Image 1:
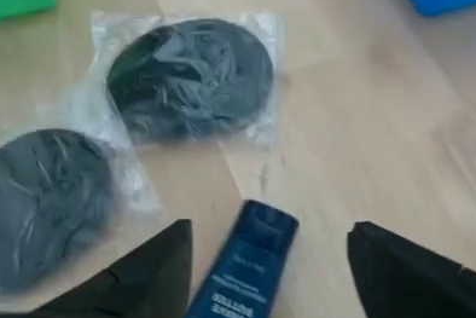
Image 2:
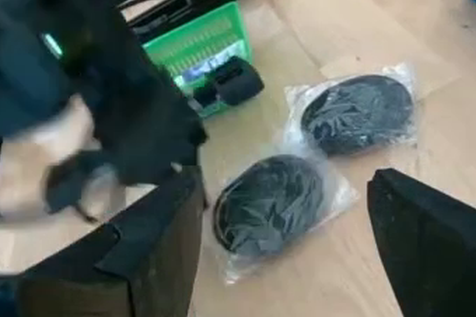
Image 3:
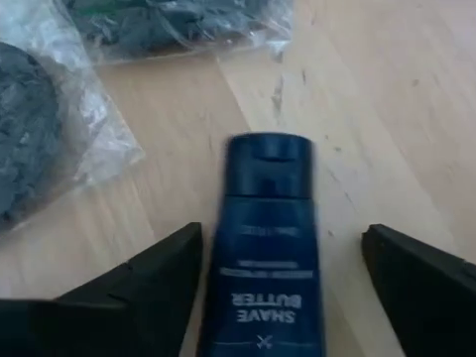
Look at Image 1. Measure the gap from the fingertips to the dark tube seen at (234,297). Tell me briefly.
Around 2.7 inches, I'd say.
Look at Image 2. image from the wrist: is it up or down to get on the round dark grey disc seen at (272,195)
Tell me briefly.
Go down to aim at the round dark grey disc seen at (272,195).
